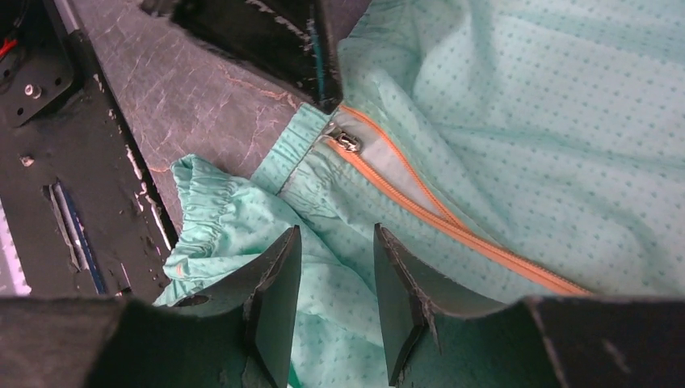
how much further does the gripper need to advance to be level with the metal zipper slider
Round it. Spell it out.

three inches

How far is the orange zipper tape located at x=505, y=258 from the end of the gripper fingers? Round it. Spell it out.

three inches

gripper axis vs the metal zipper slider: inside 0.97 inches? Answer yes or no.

yes

